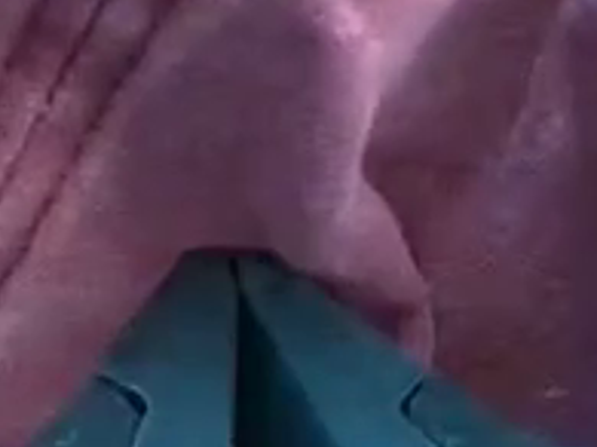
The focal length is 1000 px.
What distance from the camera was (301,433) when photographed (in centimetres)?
7.5

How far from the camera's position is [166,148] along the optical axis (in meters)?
0.10

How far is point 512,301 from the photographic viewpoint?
4.35 inches

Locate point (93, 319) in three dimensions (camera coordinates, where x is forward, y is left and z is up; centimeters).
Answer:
(10.8, 2.3, -1.1)

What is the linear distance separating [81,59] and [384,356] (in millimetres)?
44

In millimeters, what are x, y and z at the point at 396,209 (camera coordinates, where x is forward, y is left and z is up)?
(110, -10, 2)

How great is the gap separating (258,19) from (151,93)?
13 millimetres

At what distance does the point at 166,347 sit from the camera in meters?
0.08

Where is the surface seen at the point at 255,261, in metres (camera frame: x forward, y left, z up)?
(0.102, 0.005, -0.004)

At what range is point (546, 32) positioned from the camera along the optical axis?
10.7 cm

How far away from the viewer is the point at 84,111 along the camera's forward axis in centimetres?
10.2

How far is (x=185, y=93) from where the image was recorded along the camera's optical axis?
0.10m

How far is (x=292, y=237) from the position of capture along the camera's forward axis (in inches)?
4.13

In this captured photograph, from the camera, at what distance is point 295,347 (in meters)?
0.08

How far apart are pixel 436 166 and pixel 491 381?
23 mm
